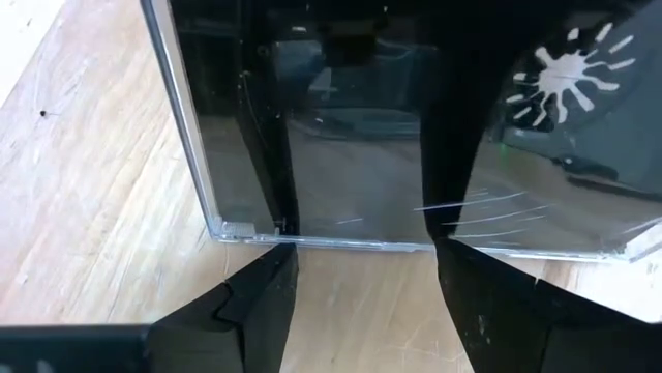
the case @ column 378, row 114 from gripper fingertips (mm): 56
